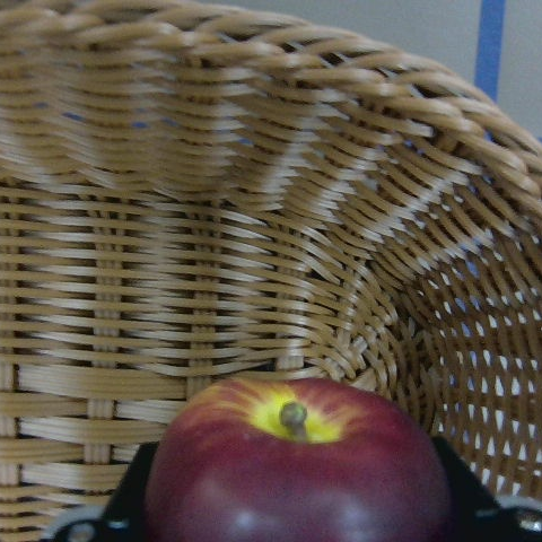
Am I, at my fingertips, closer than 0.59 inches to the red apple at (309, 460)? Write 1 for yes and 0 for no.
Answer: 0
